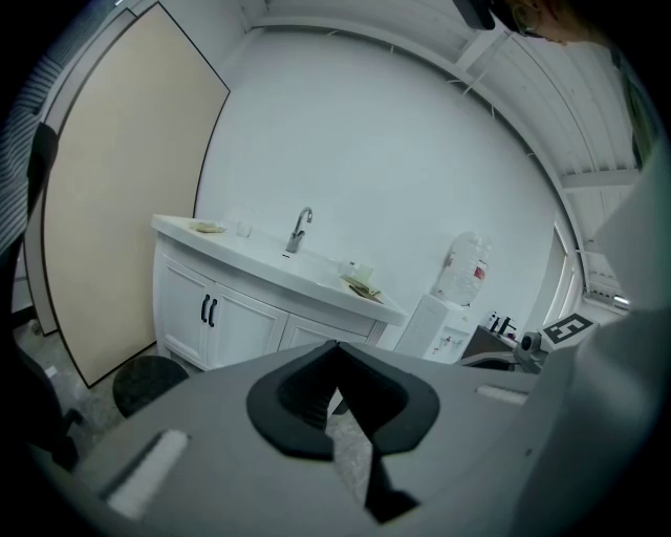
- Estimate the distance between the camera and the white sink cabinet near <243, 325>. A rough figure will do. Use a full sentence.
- Along the camera's viewing axis, the white sink cabinet near <243, 325> is 507mm out.
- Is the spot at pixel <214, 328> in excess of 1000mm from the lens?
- No.
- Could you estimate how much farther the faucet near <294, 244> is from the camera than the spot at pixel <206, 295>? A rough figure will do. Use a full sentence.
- How much farther the faucet near <294, 244> is than the spot at pixel <206, 295> from the camera: 346mm.
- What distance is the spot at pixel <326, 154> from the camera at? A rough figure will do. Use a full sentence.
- The distance between the lens and the spot at pixel <326, 154> is 818mm.
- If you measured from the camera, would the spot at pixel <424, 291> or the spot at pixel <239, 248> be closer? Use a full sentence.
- Of the two, the spot at pixel <424, 291> and the spot at pixel <239, 248>, the one nearest the camera is the spot at pixel <239, 248>.
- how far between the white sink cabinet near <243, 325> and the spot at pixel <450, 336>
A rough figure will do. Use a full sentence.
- The actual distance between the white sink cabinet near <243, 325> and the spot at pixel <450, 336> is close to 1060mm.
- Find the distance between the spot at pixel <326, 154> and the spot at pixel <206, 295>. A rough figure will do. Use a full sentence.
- The spot at pixel <326, 154> and the spot at pixel <206, 295> sit about 938mm from each other.
